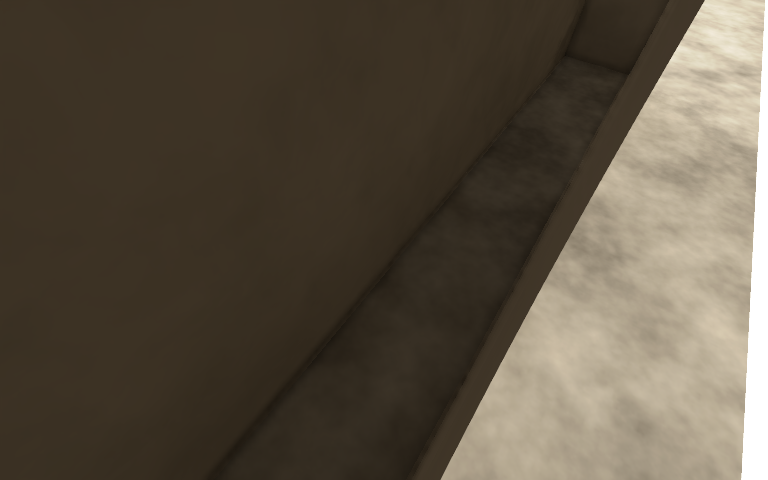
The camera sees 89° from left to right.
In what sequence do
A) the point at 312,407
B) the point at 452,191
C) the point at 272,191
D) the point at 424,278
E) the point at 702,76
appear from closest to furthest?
the point at 272,191 → the point at 312,407 → the point at 424,278 → the point at 452,191 → the point at 702,76

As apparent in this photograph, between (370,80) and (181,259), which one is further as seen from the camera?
(370,80)

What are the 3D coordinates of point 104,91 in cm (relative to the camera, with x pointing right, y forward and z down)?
(-22.7, 32.1, -12.1)

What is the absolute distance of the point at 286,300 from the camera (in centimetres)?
74.9

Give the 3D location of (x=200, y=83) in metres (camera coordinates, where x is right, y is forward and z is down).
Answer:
(-0.182, 0.391, -0.155)

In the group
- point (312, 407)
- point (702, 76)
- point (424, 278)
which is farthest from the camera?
point (702, 76)

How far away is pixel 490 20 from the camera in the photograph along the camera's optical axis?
0.99 metres

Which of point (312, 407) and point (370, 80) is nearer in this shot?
point (370, 80)

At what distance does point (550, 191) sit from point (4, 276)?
147.2cm

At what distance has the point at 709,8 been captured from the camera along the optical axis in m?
2.80

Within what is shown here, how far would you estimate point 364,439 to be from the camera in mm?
881

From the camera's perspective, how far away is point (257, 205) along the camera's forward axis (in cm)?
55.0

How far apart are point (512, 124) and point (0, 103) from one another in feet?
5.65

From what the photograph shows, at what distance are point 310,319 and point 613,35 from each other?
2.13 m

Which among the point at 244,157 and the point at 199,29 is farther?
the point at 244,157

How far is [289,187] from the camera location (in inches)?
23.38

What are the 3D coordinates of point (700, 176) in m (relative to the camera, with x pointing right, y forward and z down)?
(1.243, 1.550, -0.249)

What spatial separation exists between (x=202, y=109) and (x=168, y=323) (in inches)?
10.90

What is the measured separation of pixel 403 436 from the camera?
888 millimetres

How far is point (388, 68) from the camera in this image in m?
0.68

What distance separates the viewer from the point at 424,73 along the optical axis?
2.646ft

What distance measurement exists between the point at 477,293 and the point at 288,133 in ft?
2.59

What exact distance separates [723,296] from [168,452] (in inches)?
58.23
